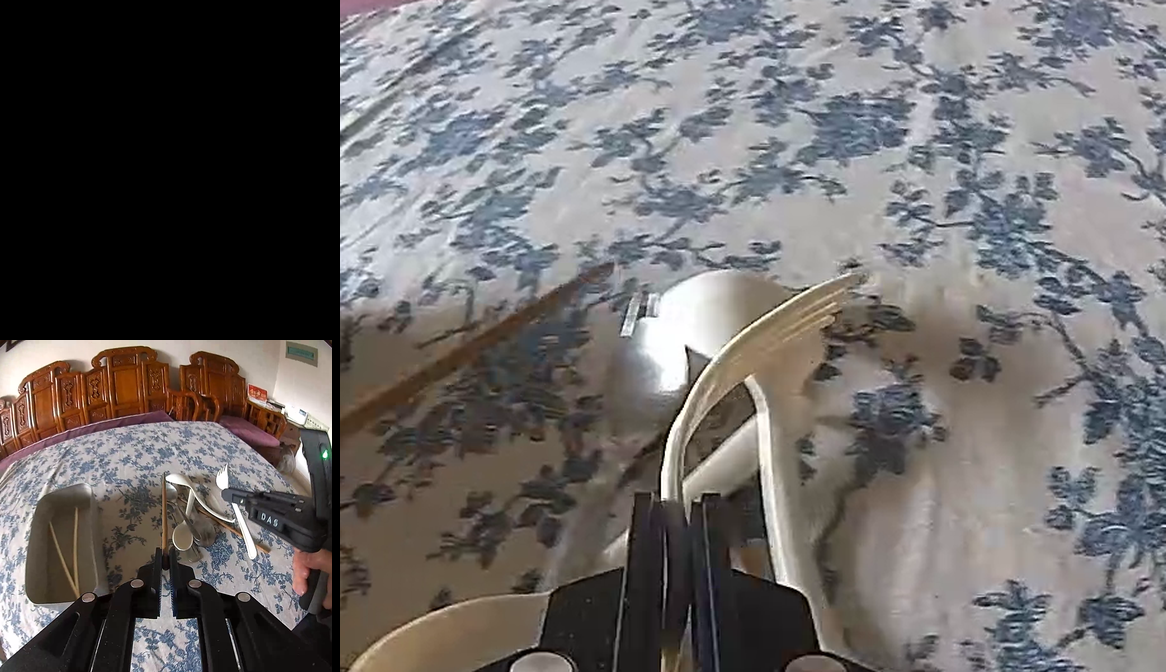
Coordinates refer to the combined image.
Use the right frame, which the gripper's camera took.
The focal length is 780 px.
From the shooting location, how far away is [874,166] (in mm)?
333

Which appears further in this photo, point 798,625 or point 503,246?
point 503,246

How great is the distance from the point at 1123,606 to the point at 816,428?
0.106m

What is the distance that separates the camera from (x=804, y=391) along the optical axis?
24.6cm

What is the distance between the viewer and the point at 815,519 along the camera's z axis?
214 mm

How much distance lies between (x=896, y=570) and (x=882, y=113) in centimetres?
23.8

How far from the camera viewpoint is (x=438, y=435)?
0.256 m

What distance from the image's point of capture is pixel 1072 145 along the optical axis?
0.325 metres

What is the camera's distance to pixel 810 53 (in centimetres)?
42.7

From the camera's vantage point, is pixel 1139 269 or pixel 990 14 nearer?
pixel 1139 269

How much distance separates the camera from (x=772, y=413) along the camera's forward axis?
224 mm

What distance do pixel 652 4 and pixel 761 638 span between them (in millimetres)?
525

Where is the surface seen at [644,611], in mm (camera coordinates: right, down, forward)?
(-13, 34, 91)

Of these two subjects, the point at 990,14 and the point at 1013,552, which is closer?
the point at 1013,552

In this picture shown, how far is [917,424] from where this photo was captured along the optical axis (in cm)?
23.2

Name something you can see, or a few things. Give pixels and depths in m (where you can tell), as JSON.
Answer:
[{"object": "cream plastic fork", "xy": [744, 348]}, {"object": "blue floral cloth", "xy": [1126, 260], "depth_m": 0.269}]

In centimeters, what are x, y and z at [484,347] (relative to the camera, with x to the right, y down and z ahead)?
(-10.2, 0.4, 28.5)

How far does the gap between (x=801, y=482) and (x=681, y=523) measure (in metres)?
0.110
